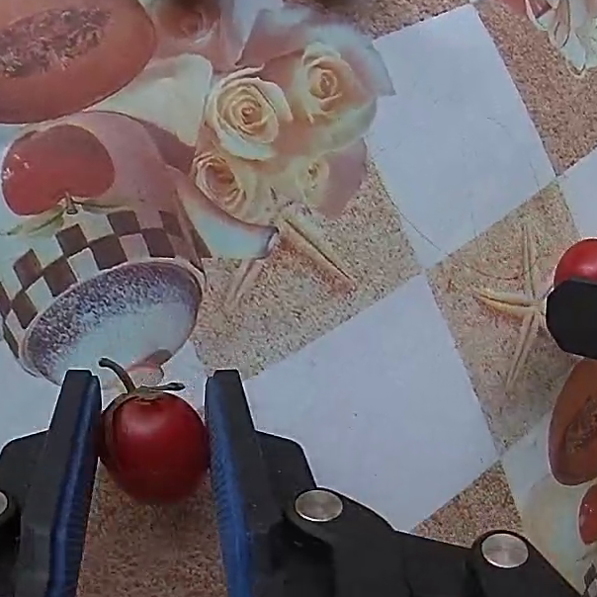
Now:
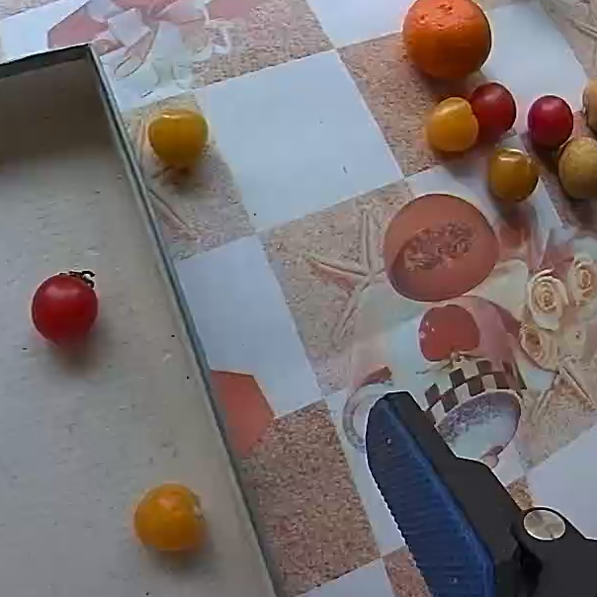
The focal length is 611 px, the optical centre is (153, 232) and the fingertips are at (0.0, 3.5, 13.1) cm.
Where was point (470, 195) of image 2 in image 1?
out of view
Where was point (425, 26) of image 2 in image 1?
out of view
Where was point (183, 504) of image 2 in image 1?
out of view
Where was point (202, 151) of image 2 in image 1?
out of view
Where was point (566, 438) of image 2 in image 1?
[300, 337]
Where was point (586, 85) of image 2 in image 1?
out of view
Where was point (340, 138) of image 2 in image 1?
out of view
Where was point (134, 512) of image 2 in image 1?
out of view
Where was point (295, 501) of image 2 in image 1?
out of view
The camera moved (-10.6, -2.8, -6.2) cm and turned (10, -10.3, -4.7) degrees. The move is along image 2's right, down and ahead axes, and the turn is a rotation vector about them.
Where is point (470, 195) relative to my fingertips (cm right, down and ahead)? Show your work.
Match in image 1: out of view, so can't triangulate
Estimated depth ≈ 22.2 cm
Right of the camera ≈ 12.8 cm
Down from the camera ≈ -1.5 cm
From the fingertips = (right, down, depth) − fingertips = (12.8, -1.5, 22.2) − (0.0, 3.5, 13.1) = (12.8, -5.0, 9.1) cm
If I closed now, would that point be between the fingertips? no
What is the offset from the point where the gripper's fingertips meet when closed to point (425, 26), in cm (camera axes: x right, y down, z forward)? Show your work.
Match in image 1: out of view, so can't triangulate
Estimated depth ≈ 21.7 cm
Right of the camera ≈ 10.9 cm
Down from the camera ≈ -8.2 cm
From the fingertips = (right, down, depth) − fingertips = (10.9, -8.2, 21.7) − (0.0, 3.5, 13.1) = (10.9, -11.7, 8.6) cm
If I closed now, would that point be between the fingertips? no
